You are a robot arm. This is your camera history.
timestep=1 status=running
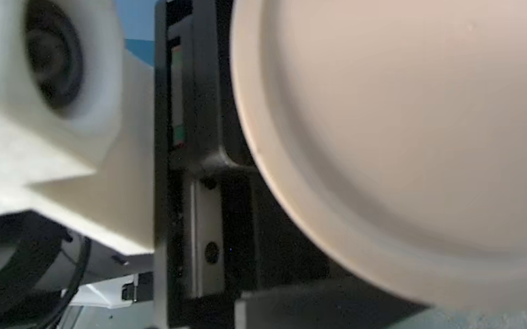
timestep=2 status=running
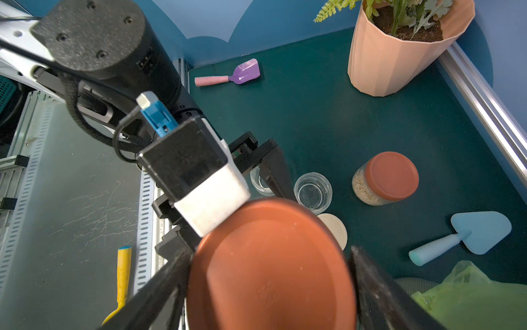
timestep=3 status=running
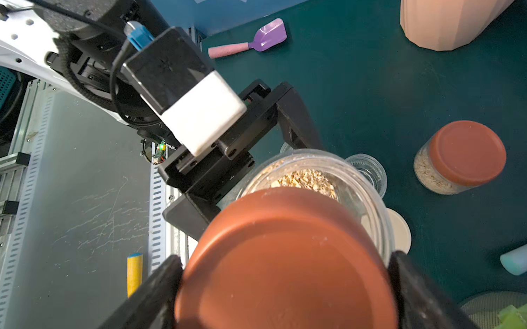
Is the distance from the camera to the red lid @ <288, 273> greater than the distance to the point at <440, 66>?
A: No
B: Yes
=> A: No
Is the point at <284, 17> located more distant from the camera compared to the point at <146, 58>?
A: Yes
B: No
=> A: Yes
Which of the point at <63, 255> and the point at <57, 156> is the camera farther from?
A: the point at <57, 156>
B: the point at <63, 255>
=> A: the point at <57, 156>
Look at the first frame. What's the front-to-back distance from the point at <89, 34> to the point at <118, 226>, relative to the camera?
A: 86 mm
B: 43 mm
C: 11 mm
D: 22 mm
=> B: 43 mm
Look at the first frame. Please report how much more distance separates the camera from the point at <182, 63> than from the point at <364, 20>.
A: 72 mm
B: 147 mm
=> A: 72 mm
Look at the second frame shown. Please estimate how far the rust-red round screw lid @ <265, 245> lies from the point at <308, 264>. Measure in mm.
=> 20 mm
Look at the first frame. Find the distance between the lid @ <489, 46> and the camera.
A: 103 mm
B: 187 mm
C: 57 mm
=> C: 57 mm
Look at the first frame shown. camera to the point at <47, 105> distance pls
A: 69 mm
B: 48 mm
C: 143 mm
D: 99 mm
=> A: 69 mm
